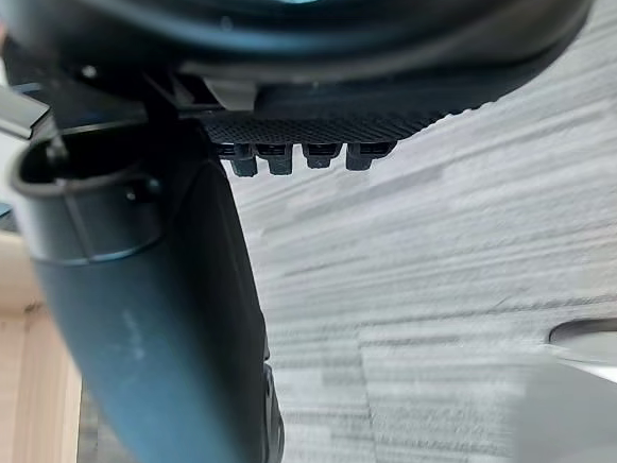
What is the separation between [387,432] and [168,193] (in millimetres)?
667

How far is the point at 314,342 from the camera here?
0.69m

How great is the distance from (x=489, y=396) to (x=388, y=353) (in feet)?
0.57

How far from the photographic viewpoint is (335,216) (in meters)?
0.74

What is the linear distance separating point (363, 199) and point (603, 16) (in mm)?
515

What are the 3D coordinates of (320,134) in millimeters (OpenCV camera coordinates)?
(3, -23, 77)

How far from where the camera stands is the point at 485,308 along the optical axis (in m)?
0.54

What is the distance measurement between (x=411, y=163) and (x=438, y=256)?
0.20 m

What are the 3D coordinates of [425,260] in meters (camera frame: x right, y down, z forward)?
(0.222, 0.056, 0.611)

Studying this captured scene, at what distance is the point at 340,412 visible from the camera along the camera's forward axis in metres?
0.63

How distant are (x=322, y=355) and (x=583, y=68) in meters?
0.71

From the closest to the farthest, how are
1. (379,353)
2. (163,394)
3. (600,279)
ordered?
(163,394) → (600,279) → (379,353)

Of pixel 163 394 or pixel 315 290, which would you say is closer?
pixel 163 394

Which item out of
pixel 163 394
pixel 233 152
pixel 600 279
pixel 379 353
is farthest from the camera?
pixel 379 353

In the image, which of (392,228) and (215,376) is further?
(392,228)

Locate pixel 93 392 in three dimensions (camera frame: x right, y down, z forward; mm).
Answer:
(-41, 31, 61)

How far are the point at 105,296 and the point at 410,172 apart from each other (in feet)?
2.21

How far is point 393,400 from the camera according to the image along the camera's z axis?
58.4 centimetres

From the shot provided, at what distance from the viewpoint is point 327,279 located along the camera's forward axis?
2.332ft

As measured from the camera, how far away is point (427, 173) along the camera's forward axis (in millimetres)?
648

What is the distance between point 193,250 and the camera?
0.06 metres

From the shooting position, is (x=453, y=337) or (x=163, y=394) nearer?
(x=163, y=394)

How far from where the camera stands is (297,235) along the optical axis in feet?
2.56
